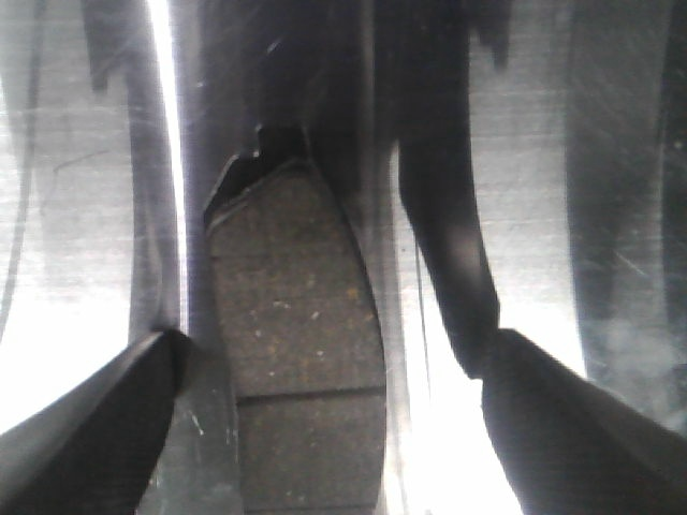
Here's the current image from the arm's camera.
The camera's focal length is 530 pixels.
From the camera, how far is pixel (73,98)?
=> 11 cm
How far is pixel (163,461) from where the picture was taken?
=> 14 cm
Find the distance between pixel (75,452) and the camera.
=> 8 cm
